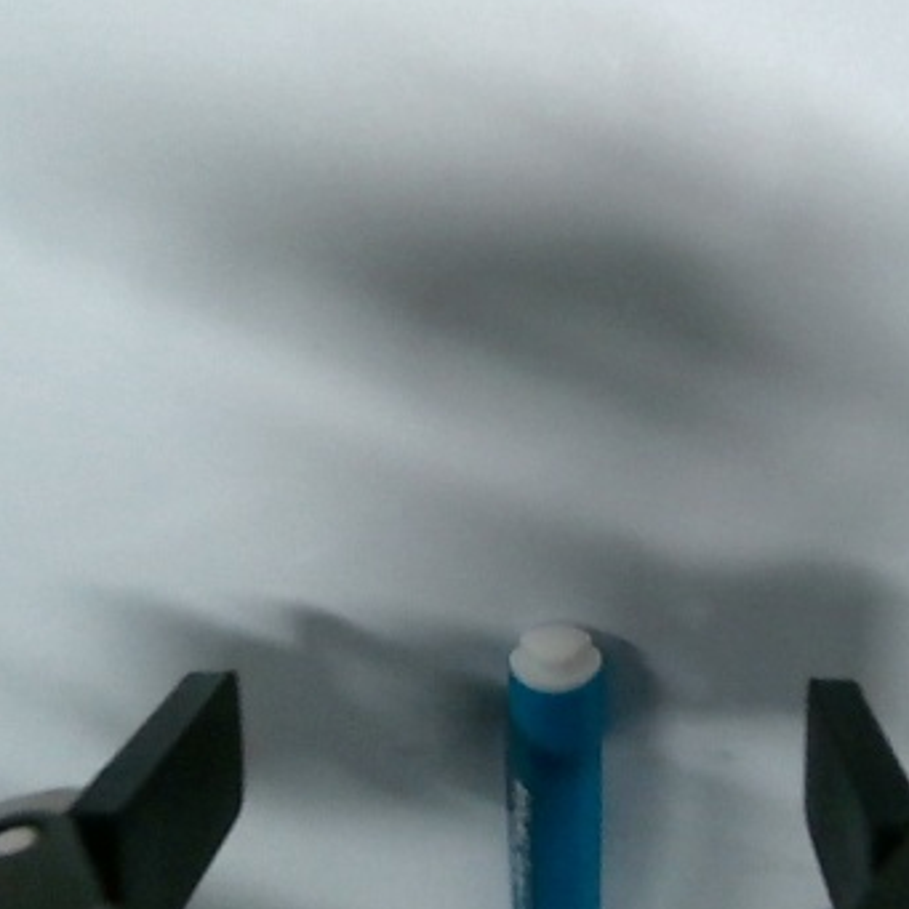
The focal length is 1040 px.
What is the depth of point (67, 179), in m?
0.164
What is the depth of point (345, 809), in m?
0.185
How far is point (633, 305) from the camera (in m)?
0.165
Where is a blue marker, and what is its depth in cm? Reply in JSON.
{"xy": [550, 811], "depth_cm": 17.0}
